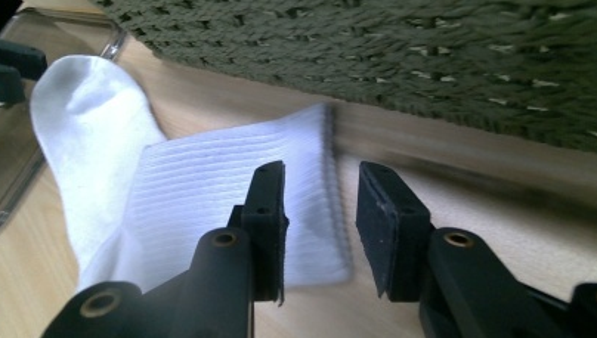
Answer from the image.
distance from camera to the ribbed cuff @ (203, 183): 6 inches
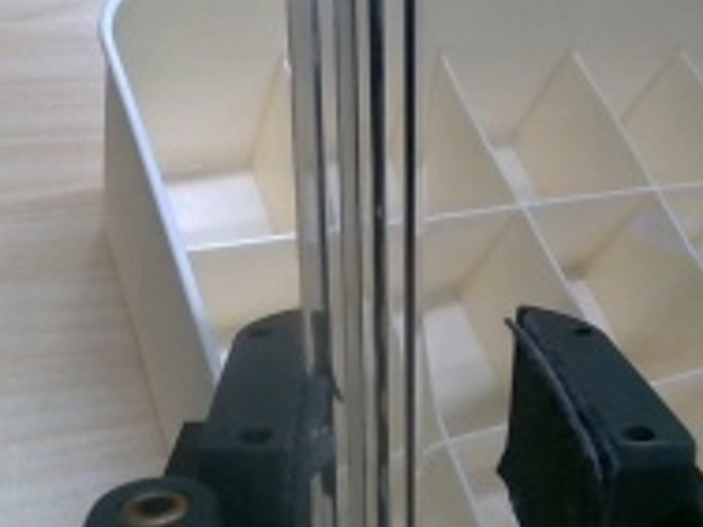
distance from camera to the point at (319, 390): 3 inches
